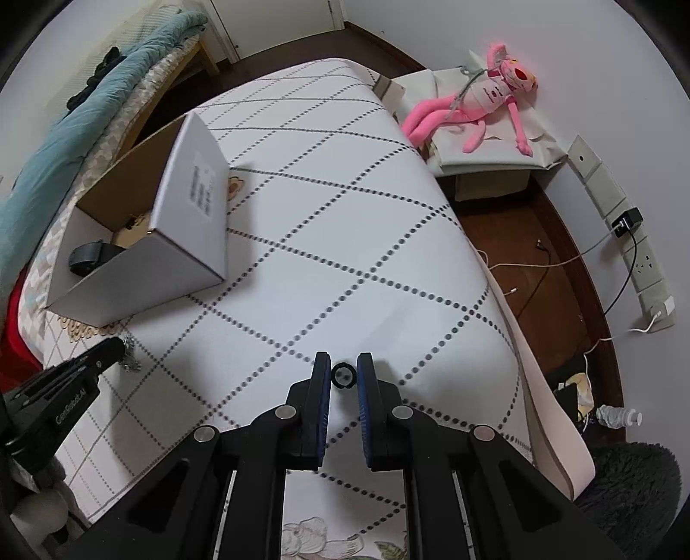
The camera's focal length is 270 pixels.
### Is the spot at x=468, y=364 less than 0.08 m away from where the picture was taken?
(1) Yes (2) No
(2) No

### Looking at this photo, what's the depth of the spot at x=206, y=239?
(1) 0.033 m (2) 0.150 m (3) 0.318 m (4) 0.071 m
(2) 0.150 m

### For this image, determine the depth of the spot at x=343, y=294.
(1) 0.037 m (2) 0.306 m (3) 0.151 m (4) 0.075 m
(3) 0.151 m

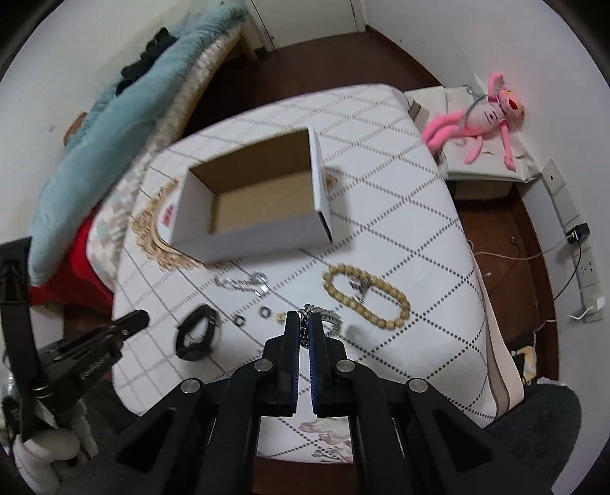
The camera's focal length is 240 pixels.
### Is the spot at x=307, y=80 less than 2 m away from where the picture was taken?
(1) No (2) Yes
(2) Yes

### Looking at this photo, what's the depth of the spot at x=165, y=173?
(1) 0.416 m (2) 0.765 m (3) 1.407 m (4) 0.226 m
(1) 0.416 m

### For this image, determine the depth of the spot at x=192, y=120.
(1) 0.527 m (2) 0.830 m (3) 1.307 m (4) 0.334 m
(3) 1.307 m

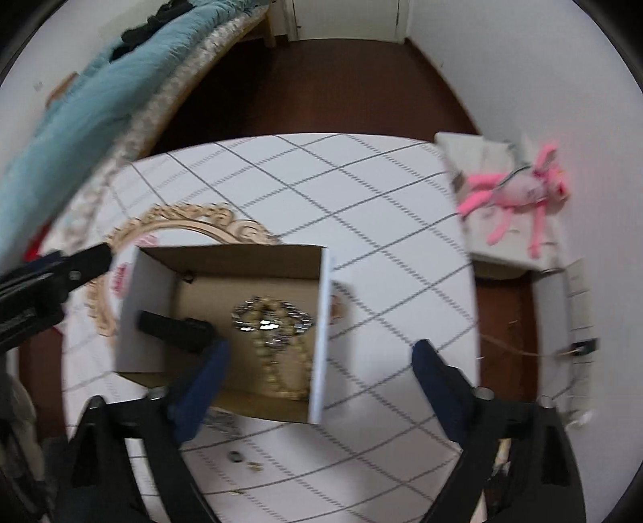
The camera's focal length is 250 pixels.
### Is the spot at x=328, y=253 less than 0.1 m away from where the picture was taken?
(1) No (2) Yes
(1) No

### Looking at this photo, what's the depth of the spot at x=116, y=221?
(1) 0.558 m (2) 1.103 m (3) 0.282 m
(3) 0.282 m

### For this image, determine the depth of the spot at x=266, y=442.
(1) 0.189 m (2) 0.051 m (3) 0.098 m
(1) 0.189 m

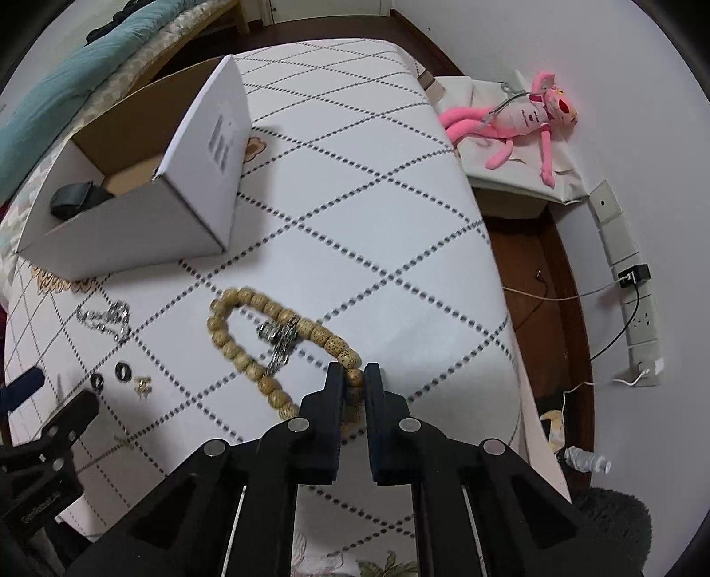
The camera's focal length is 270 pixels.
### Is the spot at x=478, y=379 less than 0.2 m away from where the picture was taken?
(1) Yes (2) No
(1) Yes

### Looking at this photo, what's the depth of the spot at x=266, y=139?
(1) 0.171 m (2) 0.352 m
(1) 0.171 m

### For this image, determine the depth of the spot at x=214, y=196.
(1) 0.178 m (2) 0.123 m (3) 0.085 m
(2) 0.123 m

